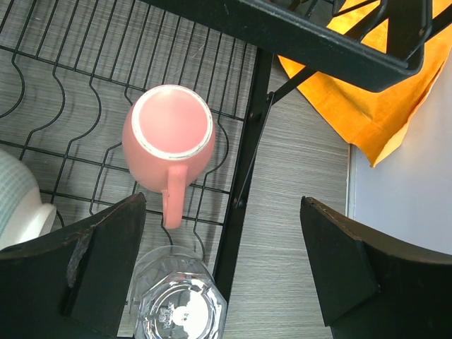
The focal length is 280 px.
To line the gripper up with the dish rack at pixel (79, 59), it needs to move 158 mm left.
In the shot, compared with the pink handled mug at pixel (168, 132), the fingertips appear lower.
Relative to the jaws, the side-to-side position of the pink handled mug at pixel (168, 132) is 39 mm left.
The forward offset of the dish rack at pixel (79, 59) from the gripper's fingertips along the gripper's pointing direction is 199 mm.
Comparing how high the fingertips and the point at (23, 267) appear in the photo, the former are higher.
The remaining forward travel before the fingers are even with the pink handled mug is 64 mm.
